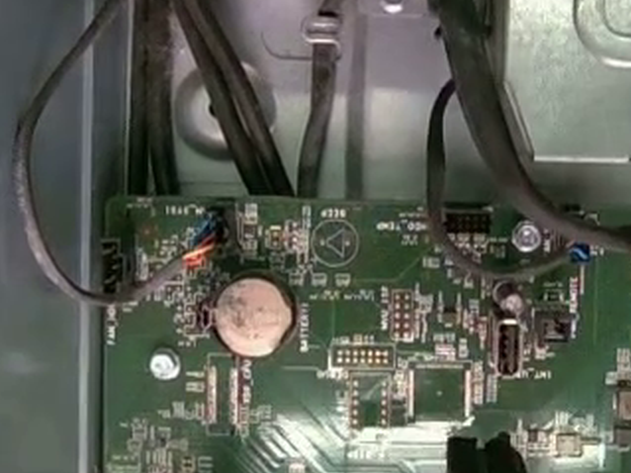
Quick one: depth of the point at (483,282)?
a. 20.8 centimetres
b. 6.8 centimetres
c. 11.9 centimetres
a
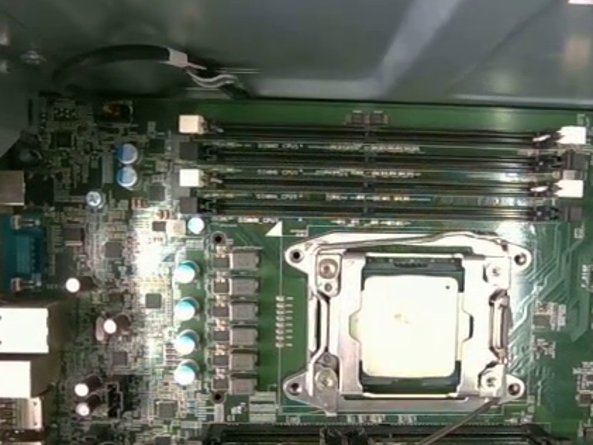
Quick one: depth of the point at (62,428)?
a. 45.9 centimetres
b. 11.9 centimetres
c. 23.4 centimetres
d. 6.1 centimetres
c
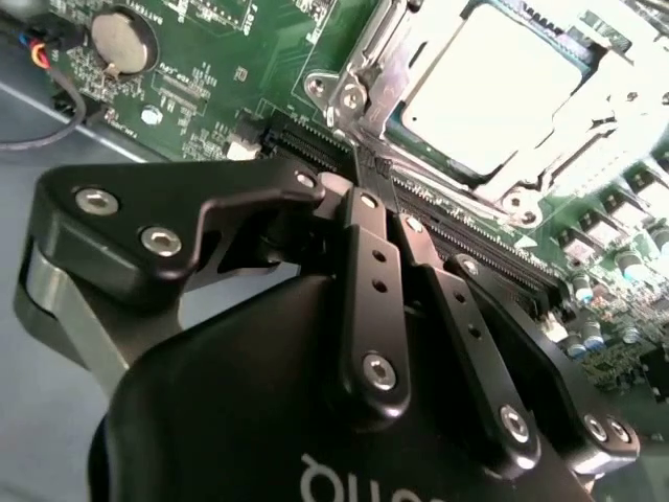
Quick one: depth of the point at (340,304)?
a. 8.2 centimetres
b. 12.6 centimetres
a
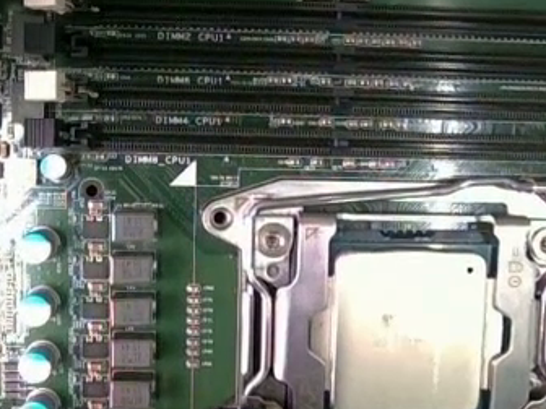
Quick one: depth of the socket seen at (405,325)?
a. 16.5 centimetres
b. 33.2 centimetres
a
